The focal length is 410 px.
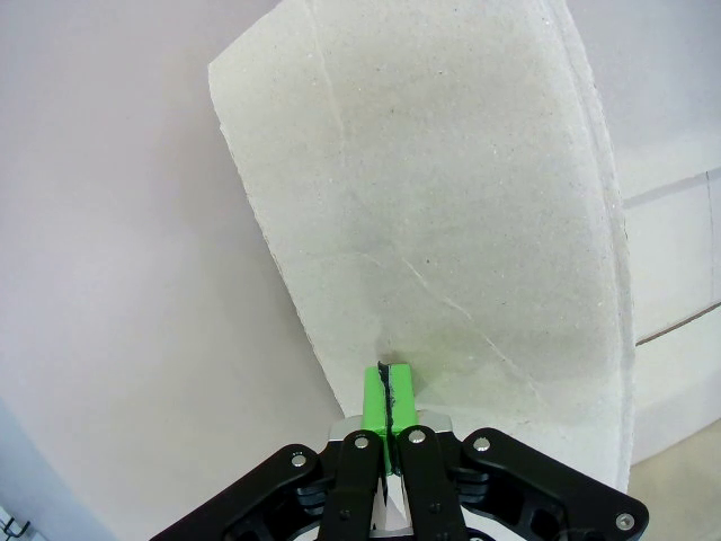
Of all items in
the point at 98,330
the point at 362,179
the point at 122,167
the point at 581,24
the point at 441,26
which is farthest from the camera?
the point at 98,330

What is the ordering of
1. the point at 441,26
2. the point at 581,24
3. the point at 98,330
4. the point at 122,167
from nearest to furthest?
1. the point at 441,26
2. the point at 581,24
3. the point at 122,167
4. the point at 98,330

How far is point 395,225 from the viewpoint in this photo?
0.13 metres

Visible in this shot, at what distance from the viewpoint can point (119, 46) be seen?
0.17m

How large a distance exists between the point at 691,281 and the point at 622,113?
0.382 feet

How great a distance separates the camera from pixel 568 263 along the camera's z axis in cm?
10.5

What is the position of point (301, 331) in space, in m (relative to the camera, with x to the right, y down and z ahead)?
(-0.031, 0.031, 0.222)

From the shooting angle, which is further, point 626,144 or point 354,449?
point 626,144

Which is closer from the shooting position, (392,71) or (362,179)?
(392,71)

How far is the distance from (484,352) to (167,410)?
0.726 ft

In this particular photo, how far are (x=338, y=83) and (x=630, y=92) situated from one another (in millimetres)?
158

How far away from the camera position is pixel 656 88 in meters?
0.16

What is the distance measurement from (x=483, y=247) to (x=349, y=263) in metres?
0.05

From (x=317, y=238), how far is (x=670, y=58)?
214 mm

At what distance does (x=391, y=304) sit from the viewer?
0.14 metres

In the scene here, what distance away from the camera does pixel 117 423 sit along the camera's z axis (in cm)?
26.1

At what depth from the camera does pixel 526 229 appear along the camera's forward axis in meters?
0.11

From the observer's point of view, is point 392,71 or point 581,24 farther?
point 581,24

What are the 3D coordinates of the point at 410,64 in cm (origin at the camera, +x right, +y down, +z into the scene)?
(1.4, -5.8, 10.2)

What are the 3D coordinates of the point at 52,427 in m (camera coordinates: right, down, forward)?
(-0.277, 0.138, 0.276)

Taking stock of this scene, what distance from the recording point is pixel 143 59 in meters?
0.17

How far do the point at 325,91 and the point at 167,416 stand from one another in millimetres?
239

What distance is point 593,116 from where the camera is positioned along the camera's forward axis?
0.288ft
